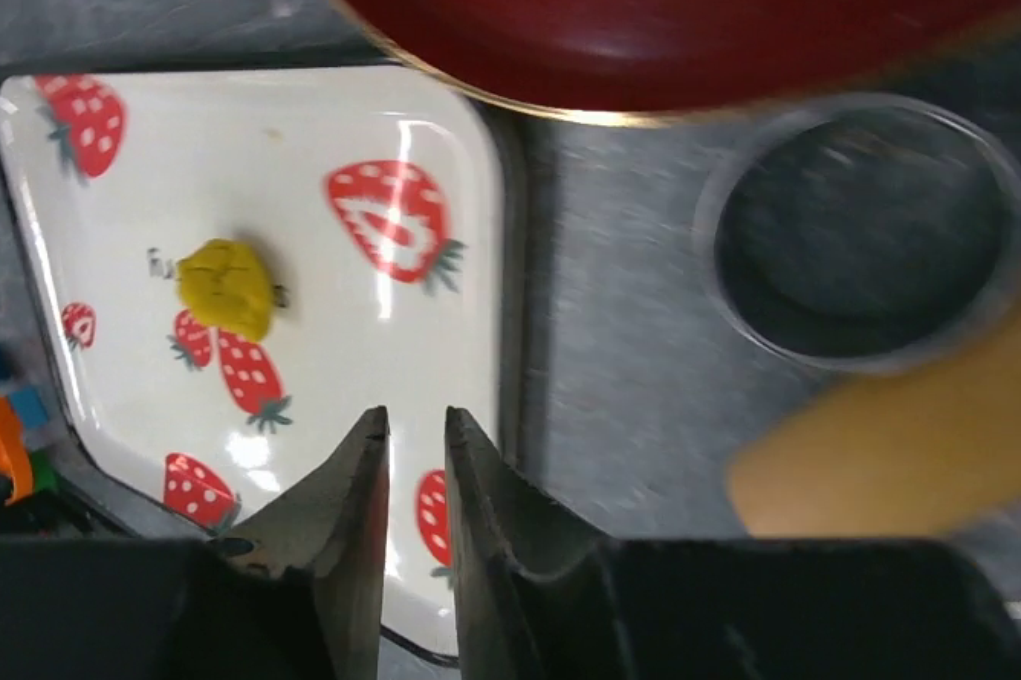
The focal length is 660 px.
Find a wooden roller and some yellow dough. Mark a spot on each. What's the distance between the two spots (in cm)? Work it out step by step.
Wooden roller: at (923, 445), depth ≈ 14.2 cm
Yellow dough: at (225, 284), depth ≈ 28.2 cm
Gap in the image plane ≈ 19.9 cm
Depth gap = 28.2 - 14.2 = 14.0 cm
Straight-line distance = sqrt(gap in the image plane^2 + depth gap^2) = sqrt(19.9^2 + 14.0^2) = 24.3 cm
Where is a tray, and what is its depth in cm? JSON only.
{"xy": [329, 165], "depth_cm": 25.9}
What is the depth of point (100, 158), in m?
0.35
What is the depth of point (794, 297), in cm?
18.0
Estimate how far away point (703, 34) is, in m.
0.17
